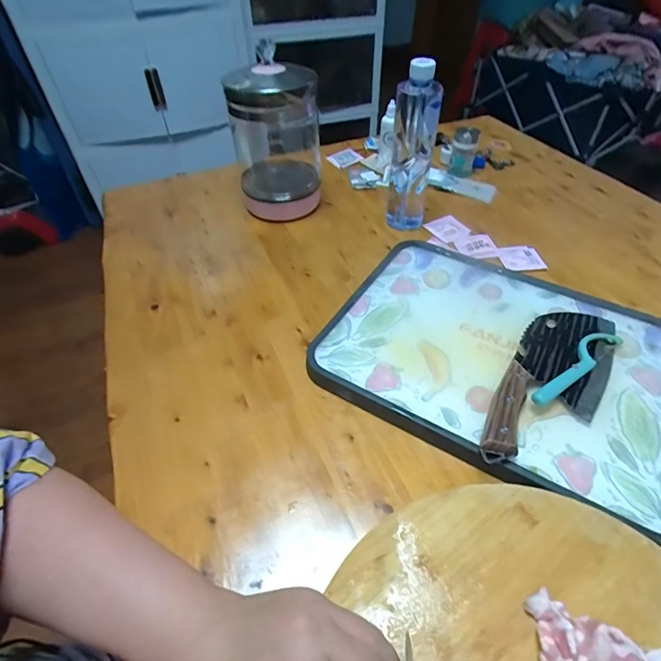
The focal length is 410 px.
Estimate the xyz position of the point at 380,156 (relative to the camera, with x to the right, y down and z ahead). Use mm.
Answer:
(99, -343, 816)

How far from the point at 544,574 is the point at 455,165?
2.244ft

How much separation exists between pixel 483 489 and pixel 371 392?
139 mm

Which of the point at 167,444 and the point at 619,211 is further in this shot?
the point at 619,211

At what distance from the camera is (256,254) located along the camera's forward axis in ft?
2.139

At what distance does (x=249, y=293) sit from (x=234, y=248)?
4.70 inches

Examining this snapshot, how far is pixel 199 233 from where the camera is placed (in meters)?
0.684

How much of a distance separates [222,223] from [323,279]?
0.753 feet

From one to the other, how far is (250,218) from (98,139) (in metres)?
1.069

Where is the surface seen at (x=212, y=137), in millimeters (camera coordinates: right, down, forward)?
(-448, -736, 1581)

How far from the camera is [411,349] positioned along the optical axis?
1.576 ft

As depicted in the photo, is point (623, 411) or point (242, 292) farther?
point (242, 292)

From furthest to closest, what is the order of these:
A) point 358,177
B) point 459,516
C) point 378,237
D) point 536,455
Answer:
point 358,177
point 378,237
point 536,455
point 459,516

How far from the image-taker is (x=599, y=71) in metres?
1.871

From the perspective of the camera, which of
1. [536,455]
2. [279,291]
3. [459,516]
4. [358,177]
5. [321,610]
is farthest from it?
[358,177]

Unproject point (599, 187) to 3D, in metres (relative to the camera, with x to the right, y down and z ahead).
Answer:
(0.503, -0.267, 0.774)

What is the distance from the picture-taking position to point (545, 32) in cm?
204.9

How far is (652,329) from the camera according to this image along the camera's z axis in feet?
1.630

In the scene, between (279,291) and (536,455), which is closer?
(536,455)

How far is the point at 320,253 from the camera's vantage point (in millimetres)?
646

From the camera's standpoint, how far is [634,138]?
6.373 feet

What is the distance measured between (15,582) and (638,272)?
30.55 inches

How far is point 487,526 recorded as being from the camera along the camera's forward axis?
1.117 ft
